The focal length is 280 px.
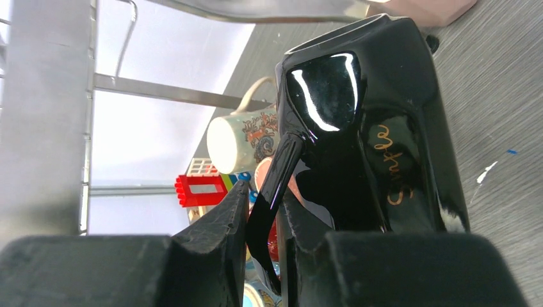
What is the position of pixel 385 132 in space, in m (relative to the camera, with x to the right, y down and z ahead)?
(0.046, -0.009, 0.108)

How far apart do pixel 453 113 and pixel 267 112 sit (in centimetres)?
22.0

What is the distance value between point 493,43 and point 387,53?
0.265 meters

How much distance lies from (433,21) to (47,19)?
0.340 metres

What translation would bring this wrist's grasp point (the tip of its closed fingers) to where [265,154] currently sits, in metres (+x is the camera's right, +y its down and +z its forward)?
(-0.001, -0.021, 0.208)

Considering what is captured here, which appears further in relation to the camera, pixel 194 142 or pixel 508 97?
pixel 194 142

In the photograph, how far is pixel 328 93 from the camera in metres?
0.108

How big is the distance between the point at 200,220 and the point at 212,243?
2.4 centimetres

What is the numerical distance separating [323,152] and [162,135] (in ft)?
2.819

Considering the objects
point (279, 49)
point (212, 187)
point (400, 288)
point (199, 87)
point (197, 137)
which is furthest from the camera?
point (197, 137)

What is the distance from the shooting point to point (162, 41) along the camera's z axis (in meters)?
0.658

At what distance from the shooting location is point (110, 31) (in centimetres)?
60.4

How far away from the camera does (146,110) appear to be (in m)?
0.794

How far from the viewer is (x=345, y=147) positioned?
0.368 feet

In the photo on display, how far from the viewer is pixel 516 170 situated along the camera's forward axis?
0.260 m

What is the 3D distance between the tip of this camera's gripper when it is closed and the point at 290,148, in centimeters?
4.4

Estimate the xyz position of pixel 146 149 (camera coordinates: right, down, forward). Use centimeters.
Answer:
(-40.3, -2.3, 91.6)

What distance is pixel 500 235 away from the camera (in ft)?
0.880

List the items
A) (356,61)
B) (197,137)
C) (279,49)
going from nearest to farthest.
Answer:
1. (356,61)
2. (279,49)
3. (197,137)

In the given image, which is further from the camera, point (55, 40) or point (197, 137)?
point (197, 137)

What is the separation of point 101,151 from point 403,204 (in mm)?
941

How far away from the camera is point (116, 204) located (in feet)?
3.237

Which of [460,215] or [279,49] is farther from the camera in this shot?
[279,49]

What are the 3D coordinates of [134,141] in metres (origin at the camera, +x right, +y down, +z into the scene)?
(-0.422, -0.048, 0.871)

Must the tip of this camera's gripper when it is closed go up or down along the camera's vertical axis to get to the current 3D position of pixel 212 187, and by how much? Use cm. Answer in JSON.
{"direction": "down", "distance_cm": 5.0}

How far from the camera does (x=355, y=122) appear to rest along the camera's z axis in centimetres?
10.8

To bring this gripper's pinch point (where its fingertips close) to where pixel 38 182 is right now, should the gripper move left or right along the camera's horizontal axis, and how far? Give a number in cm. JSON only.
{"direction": "left", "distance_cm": 9.3}
